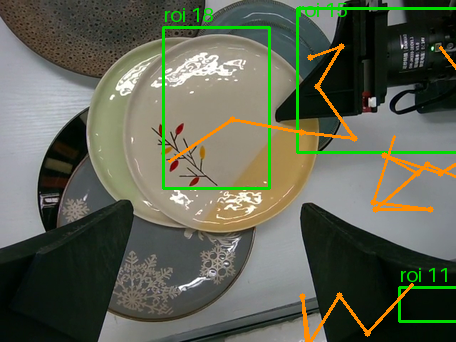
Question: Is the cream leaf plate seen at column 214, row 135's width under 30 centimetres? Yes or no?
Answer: Yes.

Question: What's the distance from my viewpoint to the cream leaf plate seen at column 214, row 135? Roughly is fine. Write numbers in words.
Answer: Thirty-one centimetres.

